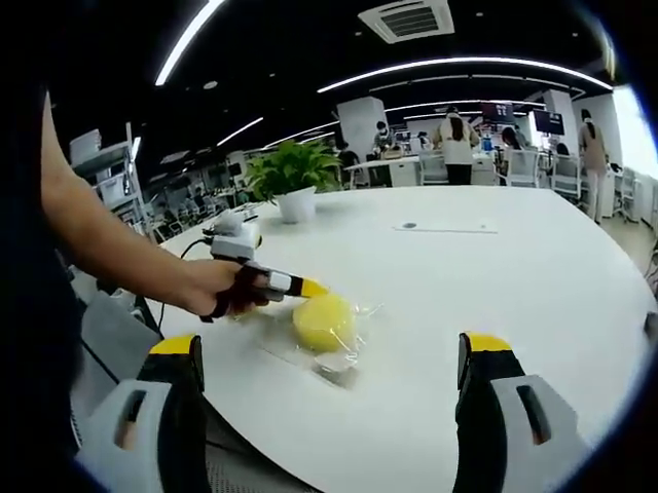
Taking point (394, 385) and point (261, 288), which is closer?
point (394, 385)

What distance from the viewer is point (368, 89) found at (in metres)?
4.17

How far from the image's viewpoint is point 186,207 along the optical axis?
4.94 m

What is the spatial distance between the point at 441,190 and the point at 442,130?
188.8 centimetres

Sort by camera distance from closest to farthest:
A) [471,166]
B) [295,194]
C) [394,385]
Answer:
[394,385] < [295,194] < [471,166]

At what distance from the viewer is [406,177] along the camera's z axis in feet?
9.58

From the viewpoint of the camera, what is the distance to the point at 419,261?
40.6 cm

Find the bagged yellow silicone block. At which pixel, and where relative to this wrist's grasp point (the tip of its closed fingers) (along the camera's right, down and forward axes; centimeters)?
(323, 321), offset (-2.0, 4.4, 13.1)

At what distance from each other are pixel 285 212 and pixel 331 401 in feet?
2.44

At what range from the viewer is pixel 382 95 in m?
4.66

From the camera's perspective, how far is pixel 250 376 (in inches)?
9.12

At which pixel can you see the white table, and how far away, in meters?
(494, 267), 0.317 meters

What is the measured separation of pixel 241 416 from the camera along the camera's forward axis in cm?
17.2

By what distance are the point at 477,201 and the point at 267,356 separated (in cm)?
80.3

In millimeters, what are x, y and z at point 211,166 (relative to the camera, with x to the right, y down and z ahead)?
(-3343, -2116, 5152)

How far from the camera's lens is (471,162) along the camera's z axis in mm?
2104

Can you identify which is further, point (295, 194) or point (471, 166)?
point (471, 166)

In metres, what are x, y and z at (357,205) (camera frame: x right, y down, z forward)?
(0.113, -0.155, 0.911)

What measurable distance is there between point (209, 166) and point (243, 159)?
1.04 m
